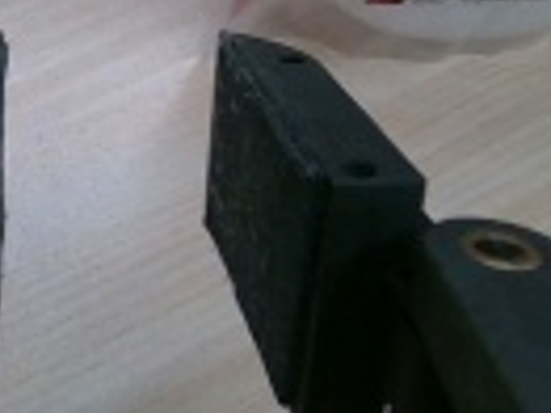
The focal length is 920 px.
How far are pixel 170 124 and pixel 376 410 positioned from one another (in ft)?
0.311

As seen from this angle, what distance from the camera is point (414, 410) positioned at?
0.281ft

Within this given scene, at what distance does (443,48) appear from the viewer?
20.6 centimetres

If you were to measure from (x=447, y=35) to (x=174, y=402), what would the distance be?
9.8cm

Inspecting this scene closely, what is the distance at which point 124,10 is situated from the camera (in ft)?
0.617

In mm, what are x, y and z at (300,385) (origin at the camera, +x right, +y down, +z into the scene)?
(2, 17, 94)

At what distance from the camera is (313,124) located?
9.3cm

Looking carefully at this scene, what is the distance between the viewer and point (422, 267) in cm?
8.3

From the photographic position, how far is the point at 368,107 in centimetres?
19.6

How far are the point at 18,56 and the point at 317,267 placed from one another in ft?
0.351

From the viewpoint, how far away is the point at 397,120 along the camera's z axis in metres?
0.197

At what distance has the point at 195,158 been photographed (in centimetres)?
17.6

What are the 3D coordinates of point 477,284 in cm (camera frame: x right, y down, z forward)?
(1.5, 0.6, 7.8)

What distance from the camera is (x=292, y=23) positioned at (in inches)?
7.50

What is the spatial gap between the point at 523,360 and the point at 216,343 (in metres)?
0.093

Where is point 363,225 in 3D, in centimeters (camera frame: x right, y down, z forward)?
(0.7, 0.2, 8.5)

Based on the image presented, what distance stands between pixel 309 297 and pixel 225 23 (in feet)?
0.384

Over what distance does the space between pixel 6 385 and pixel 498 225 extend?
0.087 metres
